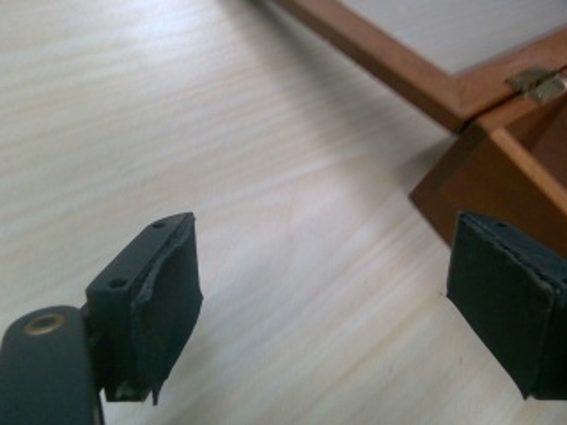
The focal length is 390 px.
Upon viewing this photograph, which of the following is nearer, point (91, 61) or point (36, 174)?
point (36, 174)

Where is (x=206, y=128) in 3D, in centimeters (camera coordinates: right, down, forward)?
(-3.4, -3.7, 17.0)

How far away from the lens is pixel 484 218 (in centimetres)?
9.0

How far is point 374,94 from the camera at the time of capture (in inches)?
7.85

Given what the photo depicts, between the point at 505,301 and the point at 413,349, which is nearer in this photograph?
the point at 505,301

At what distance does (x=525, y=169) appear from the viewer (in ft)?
0.397

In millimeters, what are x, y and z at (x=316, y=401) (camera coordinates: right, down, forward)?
(11, 63, 127)

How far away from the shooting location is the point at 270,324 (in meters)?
0.136

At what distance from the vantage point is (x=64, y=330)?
0.203ft

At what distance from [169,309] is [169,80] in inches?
5.24

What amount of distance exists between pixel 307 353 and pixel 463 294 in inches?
2.45

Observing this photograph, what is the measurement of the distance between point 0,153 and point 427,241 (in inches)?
6.87

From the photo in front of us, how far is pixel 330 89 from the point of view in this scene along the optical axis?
0.641ft

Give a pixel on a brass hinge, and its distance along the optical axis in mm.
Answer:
(539, 82), 145 mm

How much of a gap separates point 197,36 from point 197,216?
4.07 inches

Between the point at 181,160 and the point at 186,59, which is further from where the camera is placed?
the point at 186,59

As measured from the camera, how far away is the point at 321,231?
0.157 meters

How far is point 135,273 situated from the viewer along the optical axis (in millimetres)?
69
